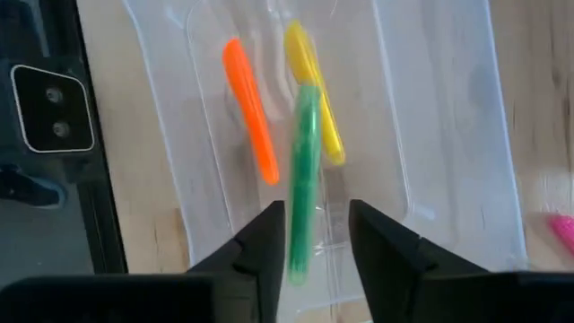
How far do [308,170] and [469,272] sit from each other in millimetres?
90

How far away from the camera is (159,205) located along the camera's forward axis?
0.189 metres

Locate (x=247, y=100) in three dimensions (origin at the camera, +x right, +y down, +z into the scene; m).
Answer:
(-0.026, -0.037, 0.172)

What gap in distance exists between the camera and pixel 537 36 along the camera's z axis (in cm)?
18.6

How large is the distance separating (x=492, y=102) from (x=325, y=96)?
0.111 m

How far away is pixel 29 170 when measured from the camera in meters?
0.175

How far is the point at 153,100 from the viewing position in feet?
0.602

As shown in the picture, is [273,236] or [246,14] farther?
[246,14]

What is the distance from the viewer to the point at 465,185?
0.633 feet

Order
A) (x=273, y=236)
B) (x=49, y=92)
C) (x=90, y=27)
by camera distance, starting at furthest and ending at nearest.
(x=90, y=27), (x=49, y=92), (x=273, y=236)

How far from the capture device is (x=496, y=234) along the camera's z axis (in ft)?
0.643

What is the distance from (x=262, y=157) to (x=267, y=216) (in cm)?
9.0

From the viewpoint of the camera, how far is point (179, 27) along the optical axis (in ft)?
0.590

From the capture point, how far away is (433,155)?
0.626 ft

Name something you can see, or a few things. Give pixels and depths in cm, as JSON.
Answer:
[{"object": "green marker", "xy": [303, 179], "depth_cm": 14.2}, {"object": "yellow marker", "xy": [306, 64], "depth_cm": 17.9}, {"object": "orange marker", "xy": [251, 107], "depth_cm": 17.3}]

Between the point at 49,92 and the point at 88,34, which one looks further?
the point at 88,34

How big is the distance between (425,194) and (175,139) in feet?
0.550

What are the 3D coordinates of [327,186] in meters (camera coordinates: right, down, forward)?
(0.024, 0.015, 0.190)
